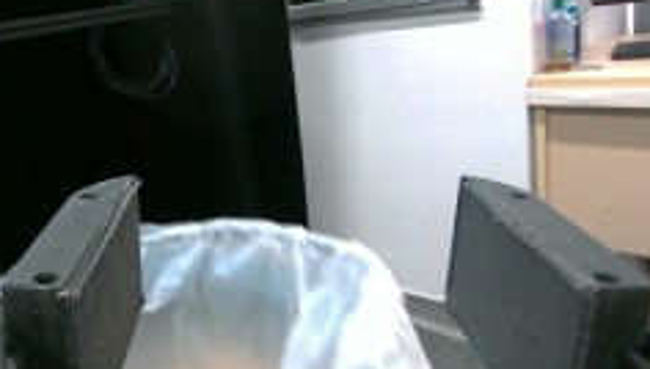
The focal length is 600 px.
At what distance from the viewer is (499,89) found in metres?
1.515

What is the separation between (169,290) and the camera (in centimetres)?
40.0

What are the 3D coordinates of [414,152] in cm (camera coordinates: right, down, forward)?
(24.3, -8.9, 172.1)

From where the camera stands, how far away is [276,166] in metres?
1.695

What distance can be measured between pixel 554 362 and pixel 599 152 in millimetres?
1492

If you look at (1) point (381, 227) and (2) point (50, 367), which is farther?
(1) point (381, 227)

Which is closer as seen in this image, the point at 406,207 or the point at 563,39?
the point at 563,39

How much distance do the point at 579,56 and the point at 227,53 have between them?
2.884ft

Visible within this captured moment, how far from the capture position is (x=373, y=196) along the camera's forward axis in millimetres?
1866

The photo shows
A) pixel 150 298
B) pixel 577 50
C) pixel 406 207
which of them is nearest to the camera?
pixel 150 298

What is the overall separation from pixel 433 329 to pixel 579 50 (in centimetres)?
88.1

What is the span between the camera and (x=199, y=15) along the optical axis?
155.1 centimetres

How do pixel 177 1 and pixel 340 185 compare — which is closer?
pixel 177 1

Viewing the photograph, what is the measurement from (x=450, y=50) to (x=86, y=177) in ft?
3.191

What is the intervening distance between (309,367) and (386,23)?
1.425 metres

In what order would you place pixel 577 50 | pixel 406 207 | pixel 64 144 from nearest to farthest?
1. pixel 64 144
2. pixel 577 50
3. pixel 406 207

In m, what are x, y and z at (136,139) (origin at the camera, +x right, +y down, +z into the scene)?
(-0.508, -0.122, 1.558)

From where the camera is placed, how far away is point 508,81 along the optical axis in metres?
1.496

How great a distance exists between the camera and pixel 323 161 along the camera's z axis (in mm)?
1939

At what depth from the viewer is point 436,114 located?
1639 mm

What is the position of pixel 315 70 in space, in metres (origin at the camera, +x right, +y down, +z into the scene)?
(-0.035, -0.347, 1.832)

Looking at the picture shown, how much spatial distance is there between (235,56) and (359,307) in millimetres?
1384

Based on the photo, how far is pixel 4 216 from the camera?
1.305 metres
